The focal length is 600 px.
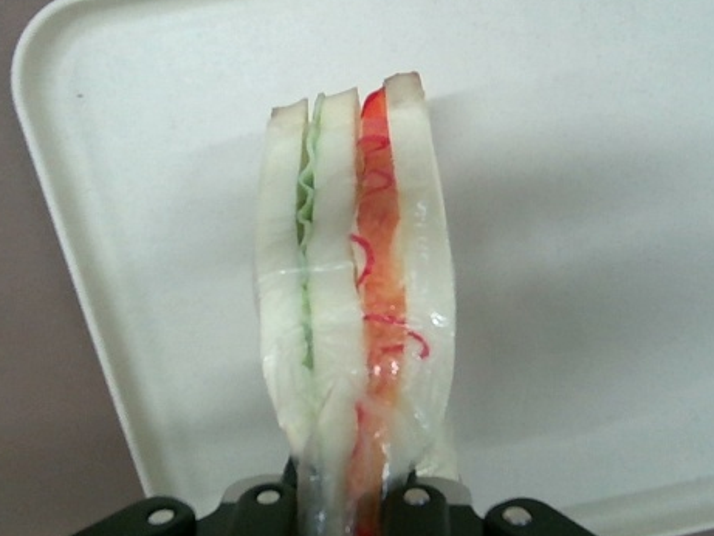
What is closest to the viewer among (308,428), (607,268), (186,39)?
(308,428)

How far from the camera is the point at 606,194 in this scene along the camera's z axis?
23.5 cm

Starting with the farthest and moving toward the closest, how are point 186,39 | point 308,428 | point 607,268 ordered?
point 607,268 → point 186,39 → point 308,428

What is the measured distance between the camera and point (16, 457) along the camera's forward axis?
26.9 cm

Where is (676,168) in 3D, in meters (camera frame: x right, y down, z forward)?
(0.129, -0.041, 0.233)

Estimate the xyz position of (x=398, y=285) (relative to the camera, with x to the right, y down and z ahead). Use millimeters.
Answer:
(9, 4, 129)

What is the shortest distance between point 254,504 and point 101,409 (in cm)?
17.1

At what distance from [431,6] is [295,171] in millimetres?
106

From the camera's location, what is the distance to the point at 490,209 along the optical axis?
23.7 cm

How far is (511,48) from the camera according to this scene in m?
0.222

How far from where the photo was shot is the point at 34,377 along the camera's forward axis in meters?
0.259

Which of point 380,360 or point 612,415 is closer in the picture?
point 380,360

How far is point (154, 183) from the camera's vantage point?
0.773ft

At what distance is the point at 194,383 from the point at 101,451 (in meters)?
0.053

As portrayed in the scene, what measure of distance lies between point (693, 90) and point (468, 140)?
91 millimetres

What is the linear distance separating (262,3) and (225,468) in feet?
0.625

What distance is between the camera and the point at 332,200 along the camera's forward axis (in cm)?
14.3

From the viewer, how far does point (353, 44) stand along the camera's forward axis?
0.727ft

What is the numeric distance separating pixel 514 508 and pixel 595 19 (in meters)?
0.187

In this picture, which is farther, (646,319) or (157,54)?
(646,319)

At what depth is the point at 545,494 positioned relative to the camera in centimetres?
27.2

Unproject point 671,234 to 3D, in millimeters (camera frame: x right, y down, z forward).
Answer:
(131, -14, 240)
